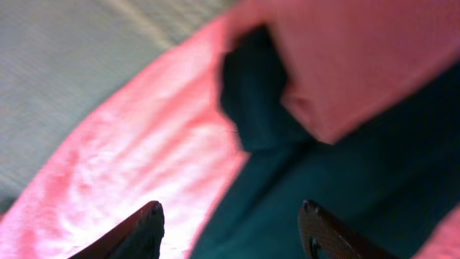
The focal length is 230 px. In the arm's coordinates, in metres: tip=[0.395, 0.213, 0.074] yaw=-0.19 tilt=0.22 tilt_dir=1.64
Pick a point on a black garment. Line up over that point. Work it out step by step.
Black garment: at (381, 178)
Going straight down, the gripper lands at: (236, 157)
Gap right in the image ≈ 0.092 m
Gap up in the image ≈ -0.008 m
Image right, in the arm's axes = (cos(yaw), sin(yaw)) = (cos(-0.19), sin(-0.19)) = (0.982, -0.189)
Image up, in the arm's axes = (-sin(yaw), cos(yaw)) = (0.189, 0.982)
Move = gap right × image right + gap up × image up = 0.092 × (0.982, -0.189) + (-0.008) × (0.189, 0.982) = (0.089, -0.025) m
Target = tip + move = (0.395, 0.213) + (0.089, -0.025) = (0.484, 0.188) m
Length of the move = √(0.089² + (-0.025)²) = 0.092 m
Lined up already (within 0.02 m)? 0.092 ≥ 0.02, so no
